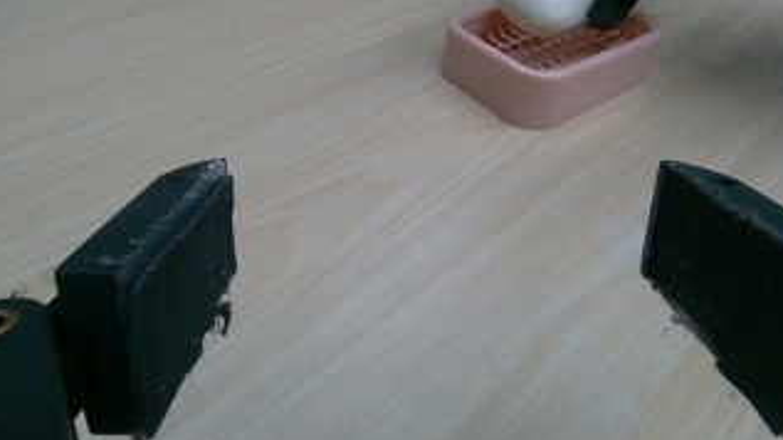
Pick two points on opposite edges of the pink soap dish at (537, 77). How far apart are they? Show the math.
Real size ≈ 12.8 cm
Edge pixels: (443, 67), (648, 74)
Size in the image = √((648 − 443)² + (74 − 67)²) = 205 px
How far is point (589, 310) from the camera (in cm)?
21.1
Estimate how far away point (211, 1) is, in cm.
40.1
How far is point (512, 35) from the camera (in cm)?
35.1
